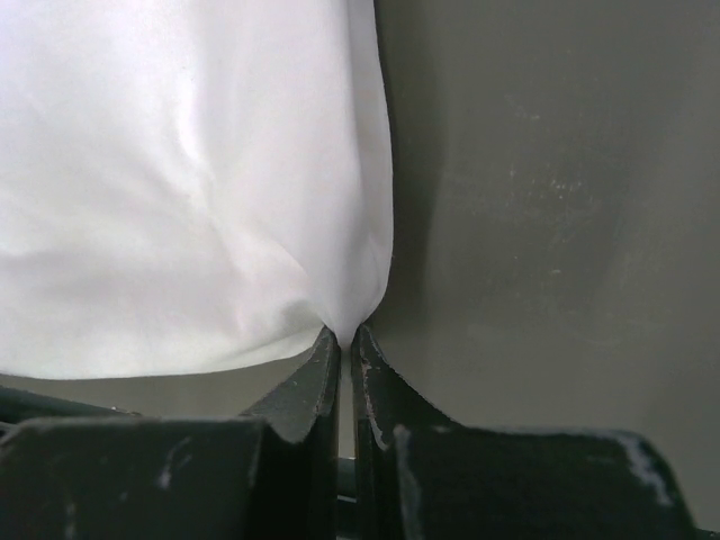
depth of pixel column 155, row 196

~13.8 centimetres.

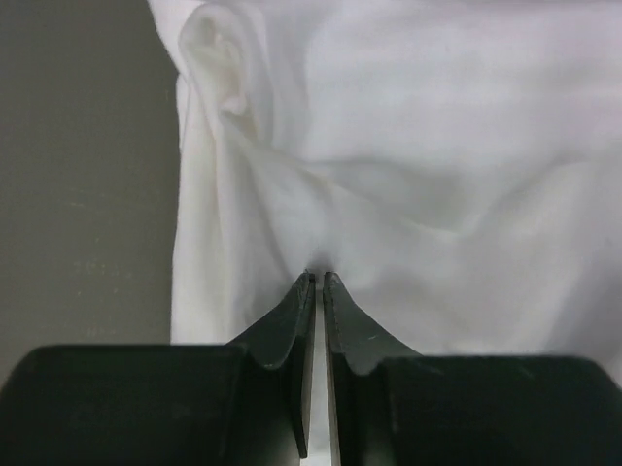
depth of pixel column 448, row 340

~16.6 centimetres.

